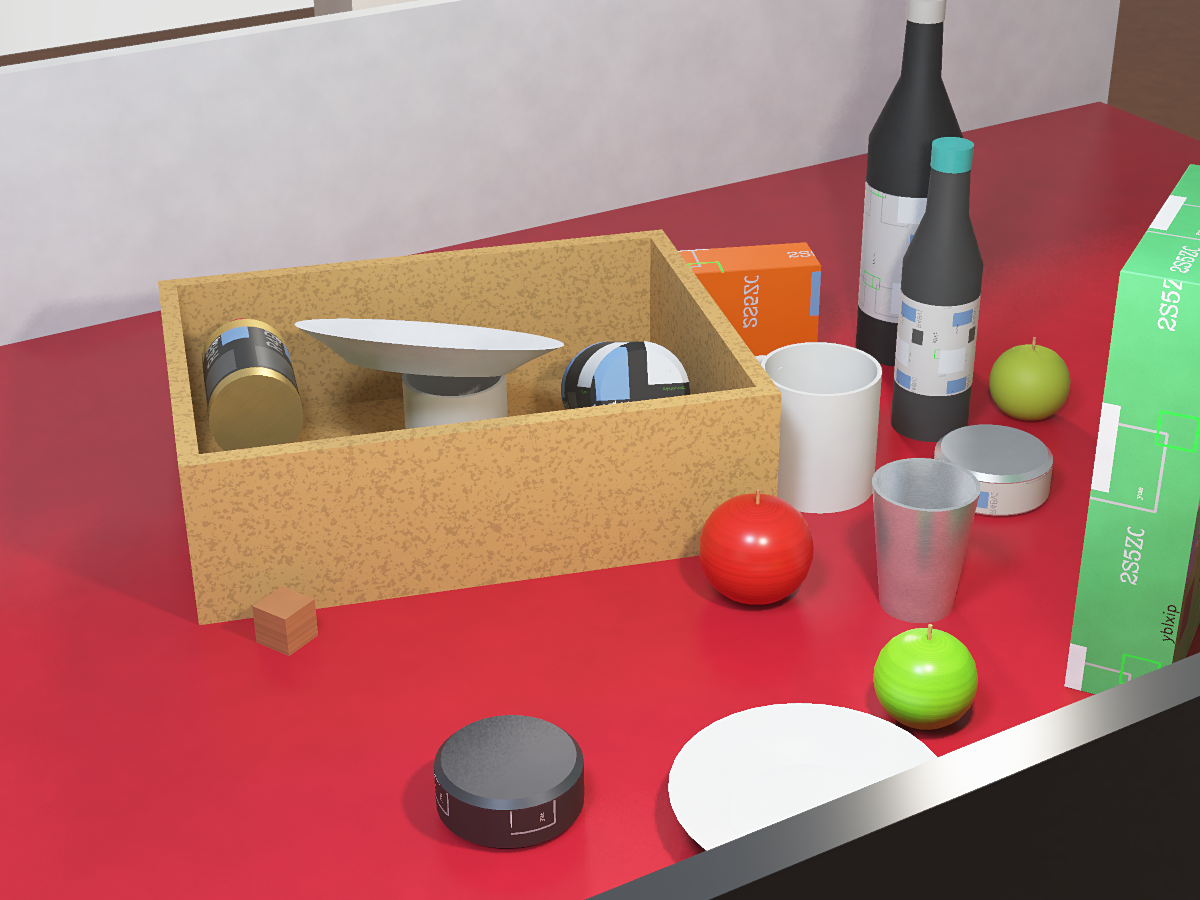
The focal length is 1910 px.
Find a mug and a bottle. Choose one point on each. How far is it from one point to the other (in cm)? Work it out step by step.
Mug: pixel (825, 424), depth ≈ 134.6 cm
Bottle: pixel (939, 304), depth ≈ 141.8 cm
Difference across the image ≈ 13.0 cm
Depth difference = 141.8 − 134.6 = 7.2 cm
Distance = √(difference across the image² + depth difference²) = √(13.0² + 7.2²) = 14.9 cm
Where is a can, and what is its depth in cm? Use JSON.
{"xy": [1001, 467], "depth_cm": 136.7}
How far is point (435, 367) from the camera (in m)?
1.294
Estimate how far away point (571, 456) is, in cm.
126.9
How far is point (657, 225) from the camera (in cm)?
186.5
